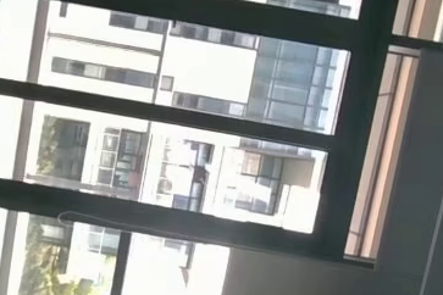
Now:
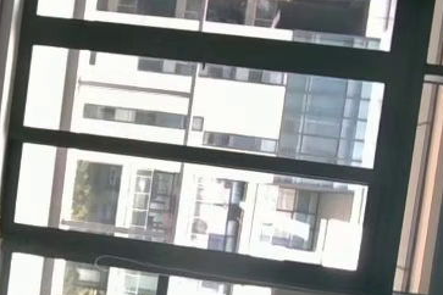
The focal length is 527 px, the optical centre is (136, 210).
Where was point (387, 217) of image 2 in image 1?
[343, 185]
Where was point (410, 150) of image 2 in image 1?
[371, 120]
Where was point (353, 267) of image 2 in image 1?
[309, 231]
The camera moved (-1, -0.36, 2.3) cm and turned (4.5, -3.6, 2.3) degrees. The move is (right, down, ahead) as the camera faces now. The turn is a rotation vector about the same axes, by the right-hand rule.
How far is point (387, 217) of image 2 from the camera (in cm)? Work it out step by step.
In image 1: (343, 185)
Lens distortion: small
With the camera's turn undone = (343, 185) rotated by (-4.5, 3.6, -2.3) degrees = (382, 217)
Shift in x = 382 − 387 = -5 px, too small to triangulate
Estimated depth ≈ 249.5 cm
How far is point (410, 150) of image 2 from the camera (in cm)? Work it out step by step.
In image 1: (371, 120)
Lens distortion: small
With the camera's turn undone = (371, 120) rotated by (-4.5, 3.6, -2.3) degrees = (406, 150)
Shift in x = 406 − 410 = -4 px, too small to triangulate
Estimated depth ≈ 247.9 cm
